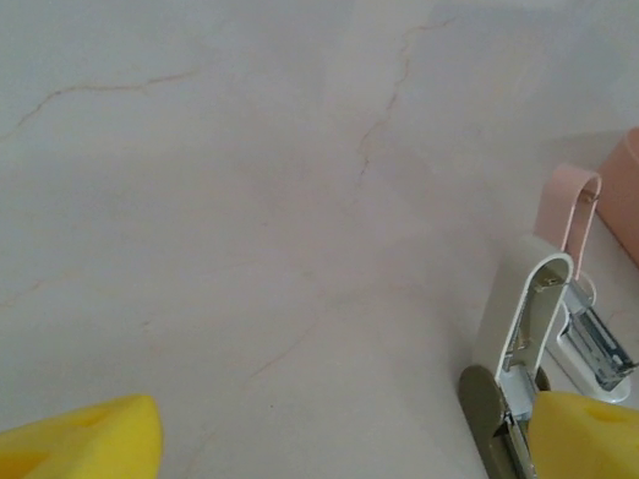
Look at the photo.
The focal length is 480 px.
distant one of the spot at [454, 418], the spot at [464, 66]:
The spot at [464, 66].
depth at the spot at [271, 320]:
0.200 metres.
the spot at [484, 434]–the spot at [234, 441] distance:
0.097 metres.
